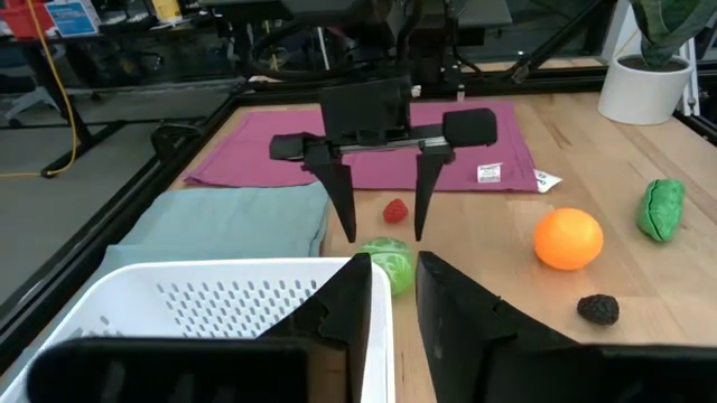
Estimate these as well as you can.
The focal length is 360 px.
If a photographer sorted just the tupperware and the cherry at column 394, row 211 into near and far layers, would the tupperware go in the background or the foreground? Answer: The foreground.
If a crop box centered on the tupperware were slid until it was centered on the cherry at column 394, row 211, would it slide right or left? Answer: Right.
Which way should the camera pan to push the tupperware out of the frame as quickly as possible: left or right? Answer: Right.
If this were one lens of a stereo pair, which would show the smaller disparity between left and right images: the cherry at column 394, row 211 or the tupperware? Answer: The cherry.
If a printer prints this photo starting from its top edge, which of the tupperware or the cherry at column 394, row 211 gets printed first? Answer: The cherry.
